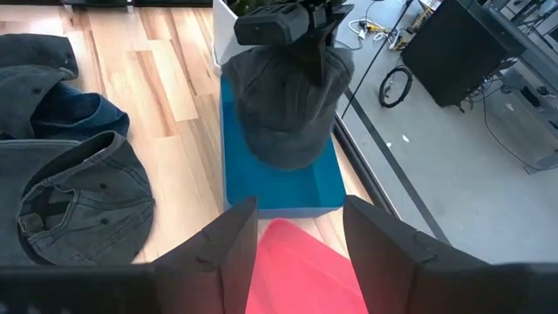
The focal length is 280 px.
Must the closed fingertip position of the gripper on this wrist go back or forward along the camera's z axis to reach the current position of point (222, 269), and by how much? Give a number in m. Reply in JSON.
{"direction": "back", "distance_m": 0.051}

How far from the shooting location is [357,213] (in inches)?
3.60

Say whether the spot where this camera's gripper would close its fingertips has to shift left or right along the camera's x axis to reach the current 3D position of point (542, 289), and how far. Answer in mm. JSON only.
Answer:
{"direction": "right", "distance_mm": 24}

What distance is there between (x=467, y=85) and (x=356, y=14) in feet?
3.999

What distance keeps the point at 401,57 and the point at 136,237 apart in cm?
262.8

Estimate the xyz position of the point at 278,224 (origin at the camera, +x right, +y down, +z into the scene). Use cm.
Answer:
(0.3, 9.0, 39.0)

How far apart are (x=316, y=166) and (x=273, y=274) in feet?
0.666

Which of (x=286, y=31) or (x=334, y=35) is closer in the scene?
(x=286, y=31)

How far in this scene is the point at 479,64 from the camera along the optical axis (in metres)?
1.987

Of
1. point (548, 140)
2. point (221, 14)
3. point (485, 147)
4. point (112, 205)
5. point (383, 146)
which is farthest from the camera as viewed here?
point (548, 140)

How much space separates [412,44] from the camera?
7.623 feet

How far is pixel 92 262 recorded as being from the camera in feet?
1.105

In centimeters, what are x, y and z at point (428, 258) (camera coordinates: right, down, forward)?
(3.3, 2.2, 6.1)

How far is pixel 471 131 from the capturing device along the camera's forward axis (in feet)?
7.368

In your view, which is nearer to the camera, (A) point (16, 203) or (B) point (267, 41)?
(B) point (267, 41)

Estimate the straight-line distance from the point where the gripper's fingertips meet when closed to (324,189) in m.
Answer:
0.387

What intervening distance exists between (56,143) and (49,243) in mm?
116

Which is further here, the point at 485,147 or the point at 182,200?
the point at 485,147

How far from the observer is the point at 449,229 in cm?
168.4

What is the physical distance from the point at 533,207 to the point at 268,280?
8.072 ft

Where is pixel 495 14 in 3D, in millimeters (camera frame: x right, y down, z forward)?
(1632, -1078, 2081)

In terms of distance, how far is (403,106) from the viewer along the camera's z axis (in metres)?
2.149

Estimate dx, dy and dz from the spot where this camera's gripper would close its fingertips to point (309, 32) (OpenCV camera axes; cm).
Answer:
(2.0, -13.8, 15.7)

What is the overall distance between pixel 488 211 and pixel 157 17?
2.189m

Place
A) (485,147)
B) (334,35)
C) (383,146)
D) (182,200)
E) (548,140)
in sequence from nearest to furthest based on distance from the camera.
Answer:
1. (334,35)
2. (182,200)
3. (383,146)
4. (485,147)
5. (548,140)

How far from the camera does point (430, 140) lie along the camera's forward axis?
2.042 meters

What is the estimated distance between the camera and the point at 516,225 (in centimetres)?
187.0
